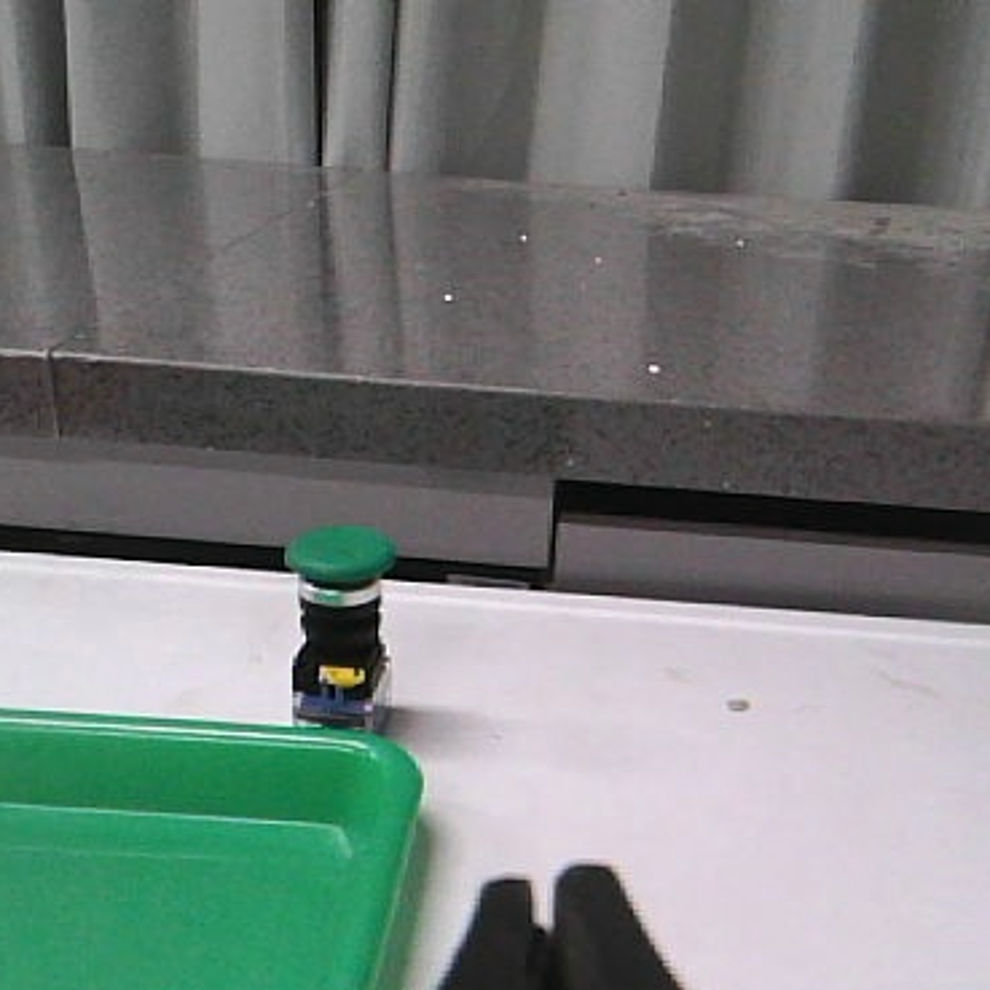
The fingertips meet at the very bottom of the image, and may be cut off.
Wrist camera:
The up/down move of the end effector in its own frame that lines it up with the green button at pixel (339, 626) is 0.093m down.
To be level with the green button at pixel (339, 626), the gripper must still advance 0.329m.
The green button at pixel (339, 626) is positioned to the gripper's left.
